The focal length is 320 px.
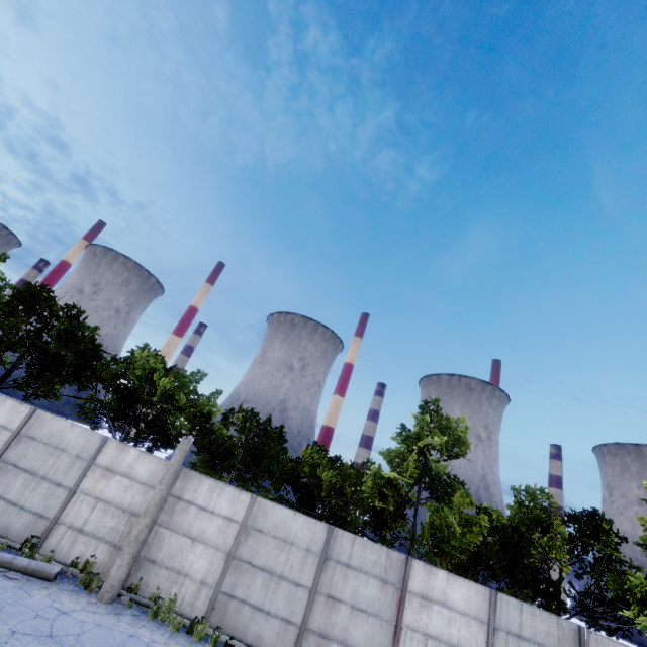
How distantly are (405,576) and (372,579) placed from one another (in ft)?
3.76

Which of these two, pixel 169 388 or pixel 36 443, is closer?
pixel 36 443

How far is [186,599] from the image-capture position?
1009cm

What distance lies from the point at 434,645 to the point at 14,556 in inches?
497

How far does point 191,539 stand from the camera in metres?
10.8

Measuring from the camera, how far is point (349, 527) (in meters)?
13.8

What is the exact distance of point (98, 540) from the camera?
34.7ft

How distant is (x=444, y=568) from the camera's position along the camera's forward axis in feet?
42.1

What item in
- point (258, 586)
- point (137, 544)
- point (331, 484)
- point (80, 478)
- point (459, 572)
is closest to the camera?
point (137, 544)

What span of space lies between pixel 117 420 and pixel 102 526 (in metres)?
10.9

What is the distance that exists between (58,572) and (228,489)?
4.94 m

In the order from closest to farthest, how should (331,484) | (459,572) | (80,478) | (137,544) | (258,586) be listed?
(137,544), (258,586), (80,478), (331,484), (459,572)

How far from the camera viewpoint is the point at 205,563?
10.5 meters

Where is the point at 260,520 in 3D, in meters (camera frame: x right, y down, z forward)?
(-2.19, 6.80, 11.20)

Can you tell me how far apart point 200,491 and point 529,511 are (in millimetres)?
16941

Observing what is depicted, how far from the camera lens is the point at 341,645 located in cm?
996

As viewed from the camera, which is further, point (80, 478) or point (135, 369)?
point (135, 369)

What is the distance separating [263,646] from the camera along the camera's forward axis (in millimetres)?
9766

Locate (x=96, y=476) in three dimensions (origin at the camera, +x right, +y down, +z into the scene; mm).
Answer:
(-7975, 5382, 11367)

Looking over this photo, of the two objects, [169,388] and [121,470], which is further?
[169,388]

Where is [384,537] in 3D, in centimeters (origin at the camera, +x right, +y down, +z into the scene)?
(272, 950, 1437)

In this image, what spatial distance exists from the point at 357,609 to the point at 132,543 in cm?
731

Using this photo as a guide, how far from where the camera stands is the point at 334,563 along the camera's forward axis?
10.9 metres
